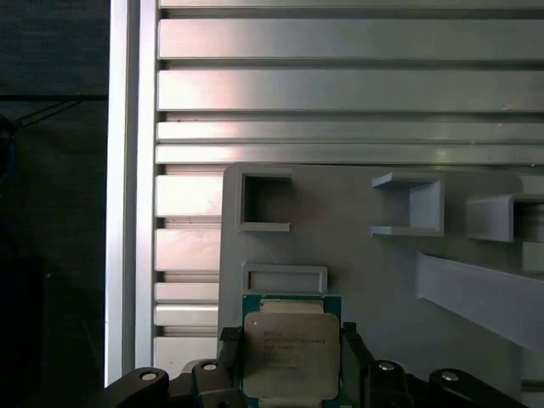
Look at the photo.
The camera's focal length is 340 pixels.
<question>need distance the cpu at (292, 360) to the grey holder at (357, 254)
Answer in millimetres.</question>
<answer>~111 mm.</answer>
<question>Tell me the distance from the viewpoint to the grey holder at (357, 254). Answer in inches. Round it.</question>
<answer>~9 in.</answer>
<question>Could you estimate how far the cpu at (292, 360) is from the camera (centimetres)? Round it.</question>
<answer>~15 cm.</answer>
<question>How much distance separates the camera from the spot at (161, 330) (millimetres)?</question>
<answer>~250 mm.</answer>
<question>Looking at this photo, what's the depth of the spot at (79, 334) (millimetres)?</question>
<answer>~1087 mm.</answer>
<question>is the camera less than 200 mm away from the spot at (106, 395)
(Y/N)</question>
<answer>Y.</answer>
